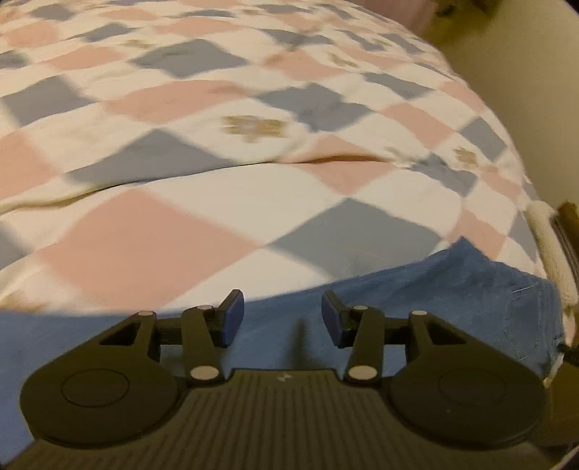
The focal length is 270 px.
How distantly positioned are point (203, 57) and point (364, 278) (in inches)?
16.53

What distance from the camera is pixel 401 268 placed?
0.244 m

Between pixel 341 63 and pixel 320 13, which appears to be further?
pixel 320 13

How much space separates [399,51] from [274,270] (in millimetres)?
857

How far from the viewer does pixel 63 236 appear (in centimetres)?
19.0

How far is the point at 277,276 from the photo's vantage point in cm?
22.5

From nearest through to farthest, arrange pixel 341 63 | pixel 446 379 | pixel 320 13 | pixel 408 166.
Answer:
pixel 446 379
pixel 408 166
pixel 341 63
pixel 320 13

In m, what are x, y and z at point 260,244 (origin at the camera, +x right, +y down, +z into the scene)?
(-0.023, 0.013, 0.238)

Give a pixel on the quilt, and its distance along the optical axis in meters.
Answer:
[202, 217], 0.237 meters

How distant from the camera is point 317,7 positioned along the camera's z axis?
2.222 feet

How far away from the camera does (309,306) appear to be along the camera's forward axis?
208 millimetres

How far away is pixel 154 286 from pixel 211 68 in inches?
13.60

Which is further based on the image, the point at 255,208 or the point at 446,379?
the point at 255,208

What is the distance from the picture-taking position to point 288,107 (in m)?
0.356

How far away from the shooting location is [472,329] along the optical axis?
247mm

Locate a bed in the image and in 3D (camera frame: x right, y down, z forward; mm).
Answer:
(253, 109), at (-44, -160, 330)

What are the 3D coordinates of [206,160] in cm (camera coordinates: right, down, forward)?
(-8.6, -7.6, 27.8)

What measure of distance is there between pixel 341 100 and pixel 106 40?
0.492 metres

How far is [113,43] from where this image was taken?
1.155 feet
